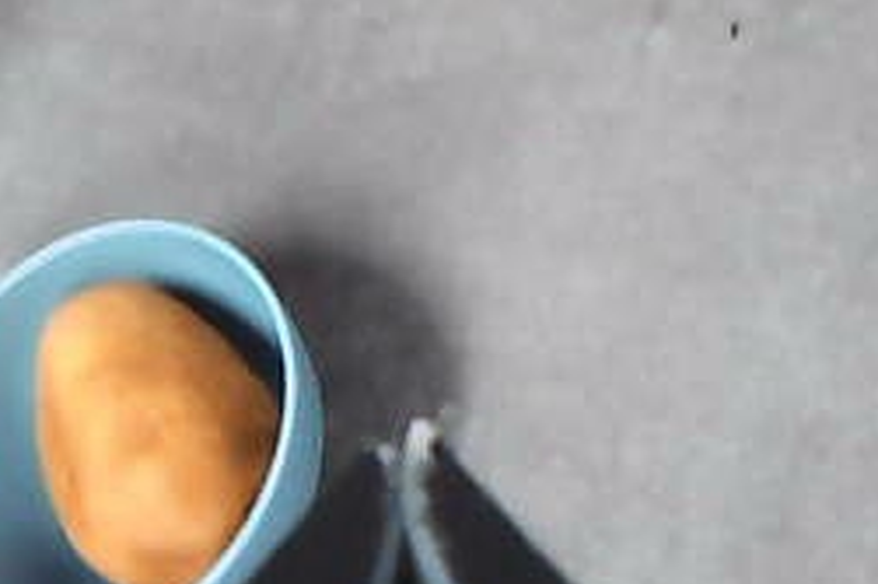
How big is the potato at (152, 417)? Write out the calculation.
Actual size ≈ 6.3 cm
Endpoints: (57, 514), (227, 343)
Size in the image = sqrt((227 - 57)^2 + (514 - 343)^2) = 241 px
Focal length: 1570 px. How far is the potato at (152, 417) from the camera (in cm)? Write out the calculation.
Distance from the camera = focal length * actual size / size in the image = 1570 * 6.3 / 241 = 41.0 cm
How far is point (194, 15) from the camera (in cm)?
54.5
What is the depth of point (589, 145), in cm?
45.9
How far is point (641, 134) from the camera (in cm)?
45.4
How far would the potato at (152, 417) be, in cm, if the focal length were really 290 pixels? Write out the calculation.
Distance from the camera = focal length * actual size / size in the image = 290 * 6.3 / 241 = 7.6 cm
